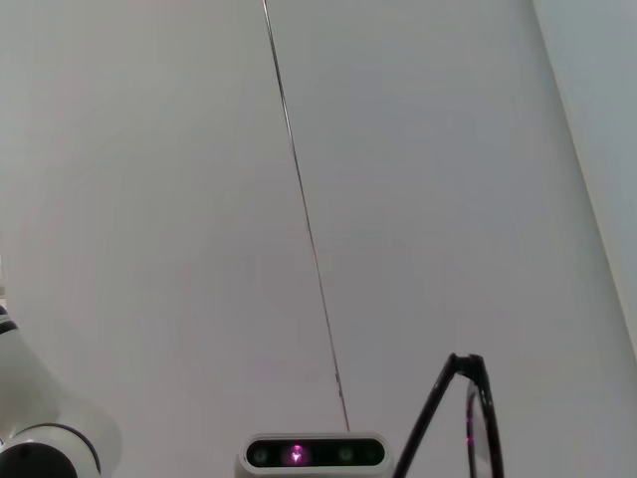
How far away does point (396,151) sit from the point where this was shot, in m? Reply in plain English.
Looks like 0.838 m.
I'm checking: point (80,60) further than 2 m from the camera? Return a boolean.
false
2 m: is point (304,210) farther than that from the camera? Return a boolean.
false
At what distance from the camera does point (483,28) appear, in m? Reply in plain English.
Approximately 0.872 m.
